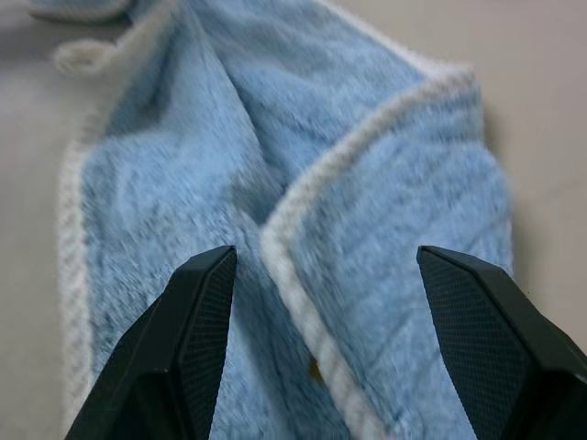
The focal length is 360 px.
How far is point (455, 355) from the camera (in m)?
0.08
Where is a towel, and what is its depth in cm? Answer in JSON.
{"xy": [268, 127], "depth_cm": 15.1}
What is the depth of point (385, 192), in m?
0.12
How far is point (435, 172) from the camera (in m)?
0.12
